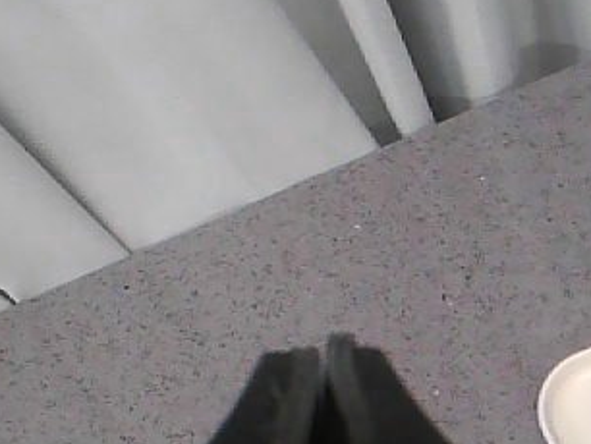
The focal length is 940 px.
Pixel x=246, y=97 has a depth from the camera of 0.600 metres.
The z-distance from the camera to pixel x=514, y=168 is 0.611 metres.
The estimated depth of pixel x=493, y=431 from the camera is 0.512 metres.
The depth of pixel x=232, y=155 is 0.635 metres.
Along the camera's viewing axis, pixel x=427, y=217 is 0.611 metres out.
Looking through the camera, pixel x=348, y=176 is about 0.655 metres away.
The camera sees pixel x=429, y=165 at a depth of 0.637 metres.
